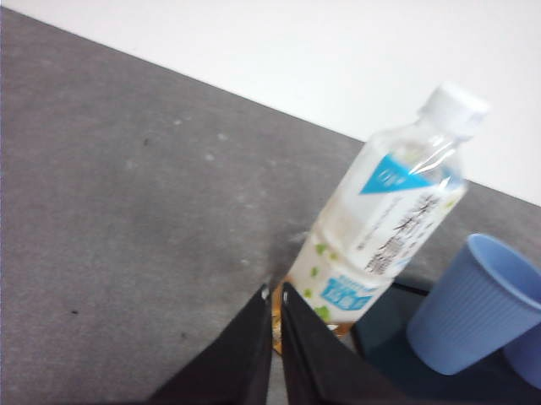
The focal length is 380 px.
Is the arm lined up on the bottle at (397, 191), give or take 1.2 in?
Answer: nope
